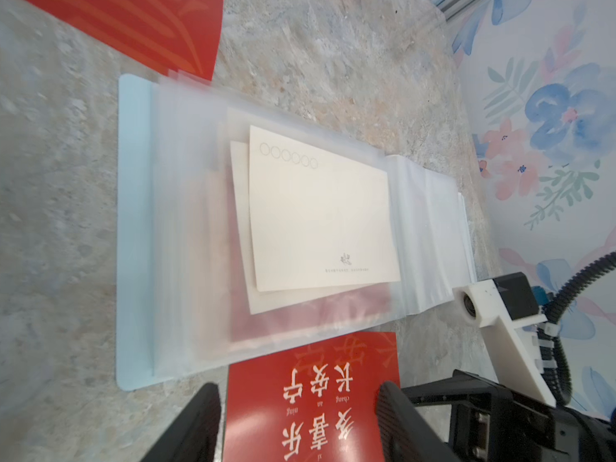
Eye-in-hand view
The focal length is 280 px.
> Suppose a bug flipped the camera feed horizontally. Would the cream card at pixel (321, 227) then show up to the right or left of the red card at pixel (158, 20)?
left
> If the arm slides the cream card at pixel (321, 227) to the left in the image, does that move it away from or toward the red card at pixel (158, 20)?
toward
